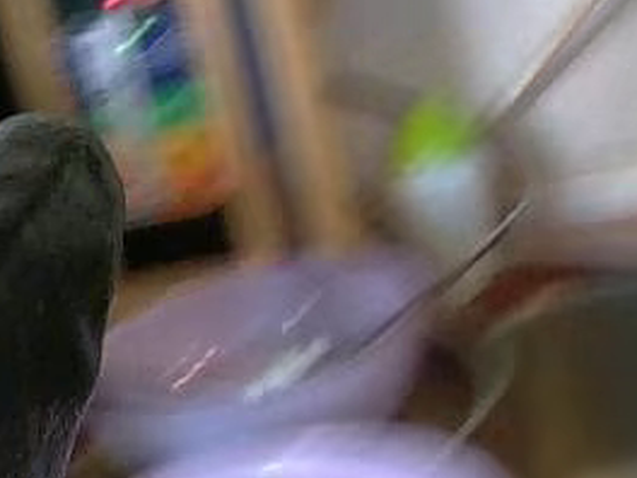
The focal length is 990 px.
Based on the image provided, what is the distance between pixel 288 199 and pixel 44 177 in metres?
0.415

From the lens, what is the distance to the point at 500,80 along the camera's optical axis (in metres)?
0.633

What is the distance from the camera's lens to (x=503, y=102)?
63.3 centimetres

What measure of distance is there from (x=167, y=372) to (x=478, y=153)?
0.716 feet

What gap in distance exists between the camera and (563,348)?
573 millimetres

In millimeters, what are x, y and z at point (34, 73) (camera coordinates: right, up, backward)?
(-141, 83, -487)

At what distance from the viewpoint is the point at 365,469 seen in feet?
0.990

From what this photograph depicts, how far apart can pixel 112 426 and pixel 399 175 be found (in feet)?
0.754

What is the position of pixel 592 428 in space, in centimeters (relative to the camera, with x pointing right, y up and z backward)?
(16.3, -11.1, -58.4)

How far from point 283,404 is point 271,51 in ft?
0.615

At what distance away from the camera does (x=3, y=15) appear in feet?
1.577

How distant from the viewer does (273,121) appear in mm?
488

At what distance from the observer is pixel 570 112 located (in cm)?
63.5

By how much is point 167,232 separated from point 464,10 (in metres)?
0.252

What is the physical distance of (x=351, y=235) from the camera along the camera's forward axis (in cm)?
54.0

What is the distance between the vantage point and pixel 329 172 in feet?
1.694

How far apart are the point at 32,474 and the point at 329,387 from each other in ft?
0.985

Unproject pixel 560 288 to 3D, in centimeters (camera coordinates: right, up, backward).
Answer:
(14.3, -2.8, -57.3)
